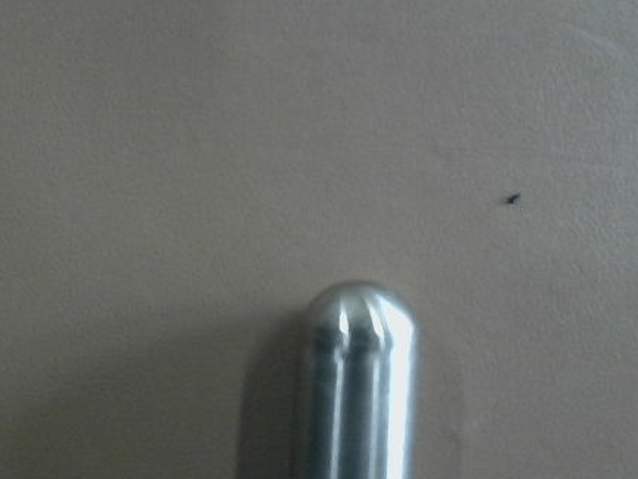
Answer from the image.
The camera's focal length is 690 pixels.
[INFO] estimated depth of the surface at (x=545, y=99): 6 inches
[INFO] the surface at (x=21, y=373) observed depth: 6 inches
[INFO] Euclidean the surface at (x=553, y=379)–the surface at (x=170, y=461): 3 inches
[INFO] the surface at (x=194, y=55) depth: 6 inches
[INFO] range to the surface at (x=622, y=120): 6 inches
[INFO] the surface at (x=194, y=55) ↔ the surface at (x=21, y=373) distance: 3 inches
